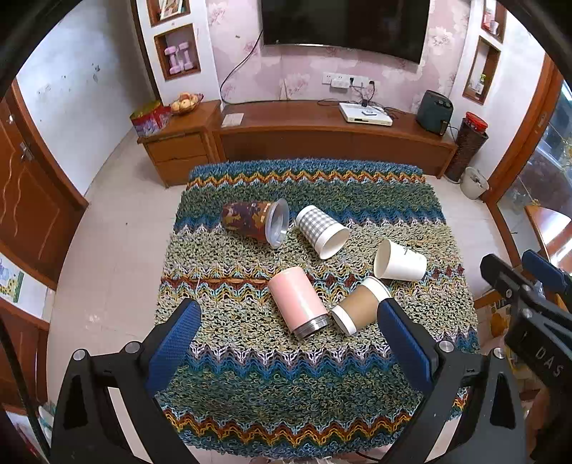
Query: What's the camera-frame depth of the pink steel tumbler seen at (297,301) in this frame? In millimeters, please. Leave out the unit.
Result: 301
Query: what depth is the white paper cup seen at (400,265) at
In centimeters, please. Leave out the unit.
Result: 32.8
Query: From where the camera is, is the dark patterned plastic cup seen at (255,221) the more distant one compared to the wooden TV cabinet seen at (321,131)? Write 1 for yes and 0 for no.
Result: 0
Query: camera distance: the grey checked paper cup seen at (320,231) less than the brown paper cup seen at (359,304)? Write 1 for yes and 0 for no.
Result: 0
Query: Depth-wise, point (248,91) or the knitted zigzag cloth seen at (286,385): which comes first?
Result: knitted zigzag cloth seen at (286,385)
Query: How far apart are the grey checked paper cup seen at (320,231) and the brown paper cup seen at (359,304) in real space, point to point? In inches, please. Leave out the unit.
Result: 5.3
